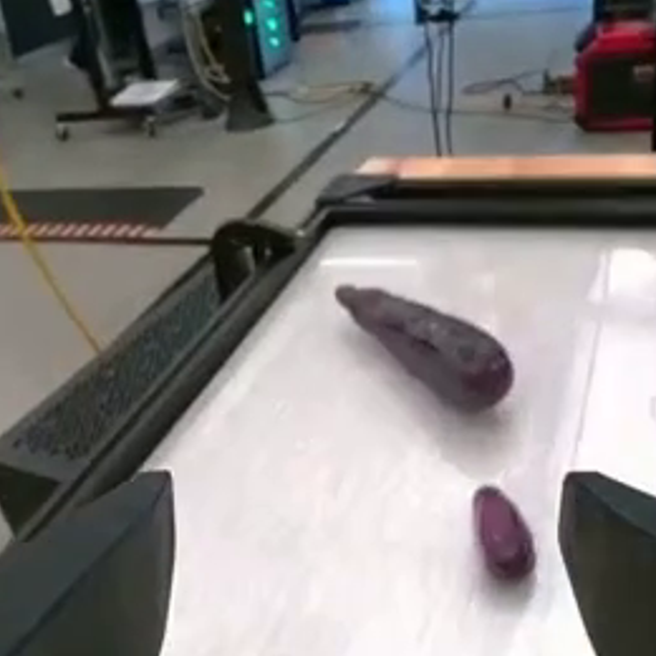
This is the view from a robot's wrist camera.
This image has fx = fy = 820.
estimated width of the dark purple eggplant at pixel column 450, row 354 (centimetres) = 3.7
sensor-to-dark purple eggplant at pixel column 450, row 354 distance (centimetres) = 45.8
